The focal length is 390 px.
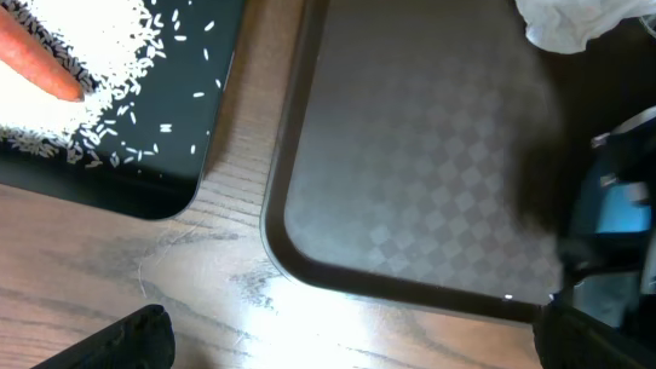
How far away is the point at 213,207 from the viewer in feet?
0.884

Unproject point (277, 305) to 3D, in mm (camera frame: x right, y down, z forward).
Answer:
(-36, 87, 284)

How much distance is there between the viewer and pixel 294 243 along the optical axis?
273 millimetres

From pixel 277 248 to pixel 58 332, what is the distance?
0.535ft

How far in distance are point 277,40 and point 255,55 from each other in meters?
0.017

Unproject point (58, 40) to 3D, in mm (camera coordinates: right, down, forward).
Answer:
(-161, -86, 243)

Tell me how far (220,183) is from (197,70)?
2.87 inches

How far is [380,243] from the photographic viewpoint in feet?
0.904

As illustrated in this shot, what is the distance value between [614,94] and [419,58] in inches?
5.67

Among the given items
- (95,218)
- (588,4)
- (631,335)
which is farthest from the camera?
(95,218)

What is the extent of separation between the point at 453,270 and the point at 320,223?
0.340 feet

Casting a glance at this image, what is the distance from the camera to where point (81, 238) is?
26.9 cm

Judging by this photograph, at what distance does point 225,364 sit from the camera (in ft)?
0.953

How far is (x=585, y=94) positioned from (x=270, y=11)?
22.1 centimetres

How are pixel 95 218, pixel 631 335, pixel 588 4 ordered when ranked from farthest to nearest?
pixel 95 218
pixel 588 4
pixel 631 335

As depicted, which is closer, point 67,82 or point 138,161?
point 67,82

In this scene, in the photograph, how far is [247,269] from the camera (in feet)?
0.913

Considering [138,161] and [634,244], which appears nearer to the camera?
[634,244]

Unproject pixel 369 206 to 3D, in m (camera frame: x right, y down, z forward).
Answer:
(0.029, 0.015, 0.271)

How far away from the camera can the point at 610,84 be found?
0.863 feet

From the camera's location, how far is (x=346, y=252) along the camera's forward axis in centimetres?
27.6

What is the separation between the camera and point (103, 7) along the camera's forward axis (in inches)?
9.48

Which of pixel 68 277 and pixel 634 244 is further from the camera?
pixel 68 277
